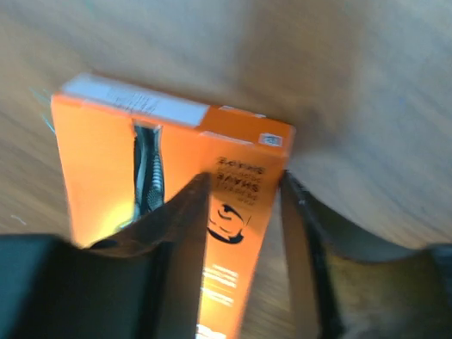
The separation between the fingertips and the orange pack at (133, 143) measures 5 cm.
